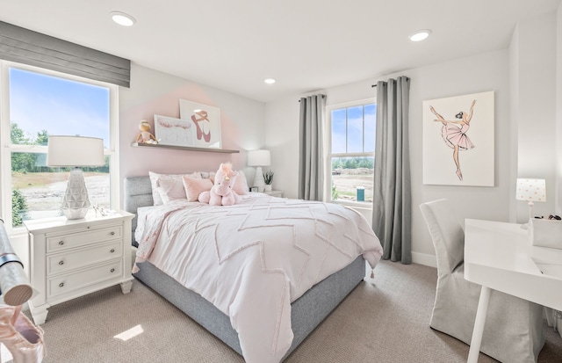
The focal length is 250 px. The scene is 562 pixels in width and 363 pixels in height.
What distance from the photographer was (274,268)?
144 cm

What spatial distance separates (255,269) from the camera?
1.41 metres

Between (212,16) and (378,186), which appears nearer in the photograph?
(212,16)

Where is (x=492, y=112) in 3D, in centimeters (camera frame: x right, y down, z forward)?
(231, -76, 275)

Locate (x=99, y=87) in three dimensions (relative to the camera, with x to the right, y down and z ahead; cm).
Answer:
(-209, -108, 289)

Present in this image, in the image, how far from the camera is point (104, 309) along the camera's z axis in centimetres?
211

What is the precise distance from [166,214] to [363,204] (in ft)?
9.00

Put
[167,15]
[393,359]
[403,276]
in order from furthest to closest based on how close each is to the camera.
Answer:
[403,276] → [167,15] → [393,359]

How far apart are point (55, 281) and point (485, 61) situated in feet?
15.3

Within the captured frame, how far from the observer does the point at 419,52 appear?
278cm

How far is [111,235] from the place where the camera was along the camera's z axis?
7.48ft

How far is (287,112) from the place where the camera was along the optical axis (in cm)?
458

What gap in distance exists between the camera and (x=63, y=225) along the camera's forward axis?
1.99 metres

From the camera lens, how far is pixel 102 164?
2.25 metres

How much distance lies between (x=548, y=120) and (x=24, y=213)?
15.7 ft

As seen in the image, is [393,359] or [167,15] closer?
[393,359]

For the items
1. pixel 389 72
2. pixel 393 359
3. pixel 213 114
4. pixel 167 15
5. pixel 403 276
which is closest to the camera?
pixel 393 359

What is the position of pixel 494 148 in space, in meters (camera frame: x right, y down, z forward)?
(2.36, -0.37, 2.77)

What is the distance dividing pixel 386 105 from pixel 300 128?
1.40 meters

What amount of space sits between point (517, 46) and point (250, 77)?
289 centimetres

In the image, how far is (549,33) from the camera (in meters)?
2.08

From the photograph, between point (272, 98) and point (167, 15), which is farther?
point (272, 98)

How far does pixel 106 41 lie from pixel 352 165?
341 centimetres
